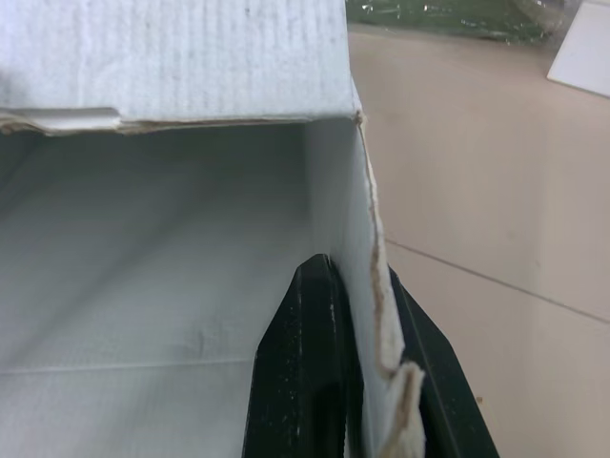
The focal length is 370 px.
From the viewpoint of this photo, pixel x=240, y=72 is 61 mm away.
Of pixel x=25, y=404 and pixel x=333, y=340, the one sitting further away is pixel x=25, y=404.
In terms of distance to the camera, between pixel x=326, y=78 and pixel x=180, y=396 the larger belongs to pixel x=180, y=396.
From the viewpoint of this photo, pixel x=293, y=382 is 60 mm away.
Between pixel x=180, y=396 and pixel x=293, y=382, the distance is 58 mm.
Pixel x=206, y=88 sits 60 mm from the camera.
